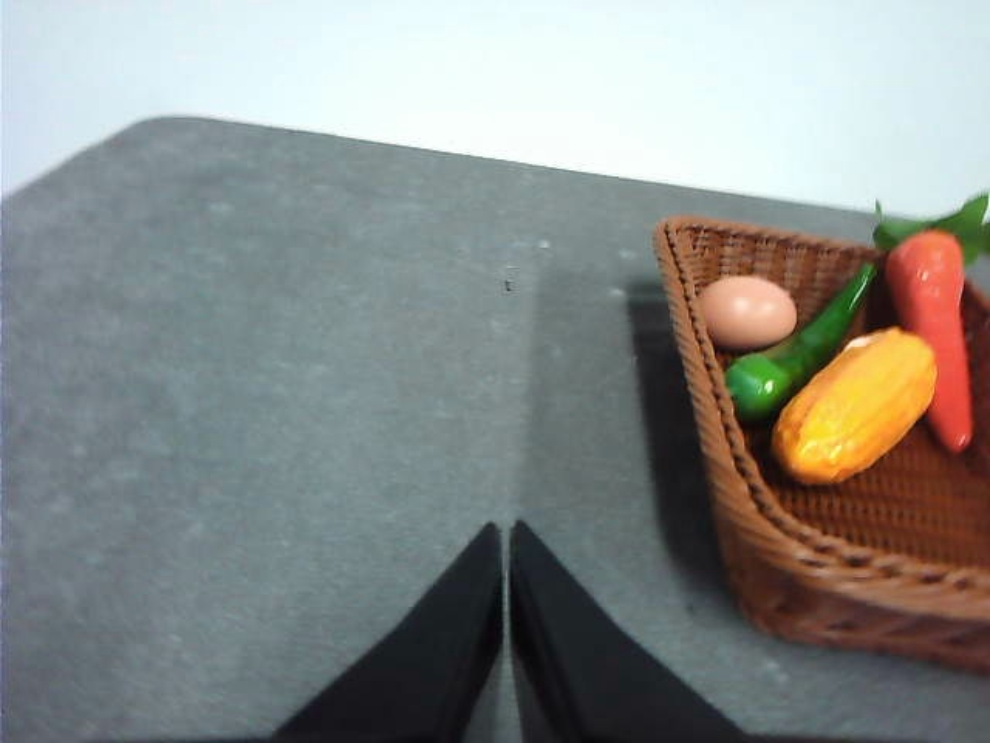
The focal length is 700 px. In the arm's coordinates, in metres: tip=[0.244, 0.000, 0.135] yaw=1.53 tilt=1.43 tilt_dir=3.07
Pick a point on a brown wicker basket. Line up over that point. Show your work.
Brown wicker basket: at (805, 581)
Where the gripper would land: below the image
Offset right in the image ≈ 0.100 m
Offset up in the image ≈ 0.062 m
Image right, in the arm's axes = (cos(yaw), sin(yaw)) = (cos(1.53), sin(1.53)) = (0.041, 0.999)
Image up, in the arm's axes = (-sin(yaw), cos(yaw)) = (-0.999, 0.041)
Move = offset right × image right + offset up × image up = 0.100 × (0.041, 0.999) + 0.062 × (-0.999, 0.041) = (-0.058, 0.102) m
Goal = tip + move = (0.244, 0.000) + (-0.058, 0.102) = (0.186, 0.102) m
Length of the move = √((-0.058)² + 0.102²) = 0.117 m
Lined up to begin with (within 0.02 m)? 0.117 ≥ 0.02, so no
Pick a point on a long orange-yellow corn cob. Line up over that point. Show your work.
Long orange-yellow corn cob: at (854, 406)
Where the gripper would land: below the image
Offset right in the image ≈ 0.162 m
Offset up in the image ≈ 0.169 m
Image right, in the arm's axes = (cos(yaw), sin(yaw)) = (cos(1.53), sin(1.53)) = (0.041, 0.999)
Image up, in the arm's axes = (-sin(yaw), cos(yaw)) = (-0.999, 0.041)
Move = offset right × image right + offset up × image up = 0.162 × (0.041, 0.999) + 0.169 × (-0.999, 0.041) = (-0.162, 0.169) m
Goal = tip + move = (0.244, 0.000) + (-0.162, 0.169) = (0.082, 0.169) m
Length of the move = √((-0.162)² + 0.169²) = 0.234 m
Lined up to begin with (within 0.02 m)? 0.234 ≥ 0.02, so no
